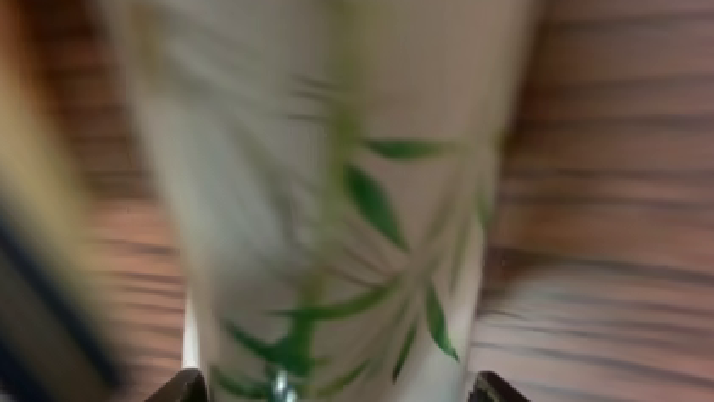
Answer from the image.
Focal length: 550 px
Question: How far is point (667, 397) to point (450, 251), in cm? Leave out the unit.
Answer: 5.4

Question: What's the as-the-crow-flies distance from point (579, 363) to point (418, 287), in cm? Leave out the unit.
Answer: 3.8

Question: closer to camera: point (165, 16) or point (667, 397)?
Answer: point (165, 16)

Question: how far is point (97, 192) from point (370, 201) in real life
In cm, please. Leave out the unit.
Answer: 6.1

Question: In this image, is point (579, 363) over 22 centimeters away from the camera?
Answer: No

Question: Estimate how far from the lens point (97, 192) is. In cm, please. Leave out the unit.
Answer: 11.4

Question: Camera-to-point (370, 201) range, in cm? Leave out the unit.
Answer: 9.1

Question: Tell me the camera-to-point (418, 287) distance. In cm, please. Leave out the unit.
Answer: 9.9

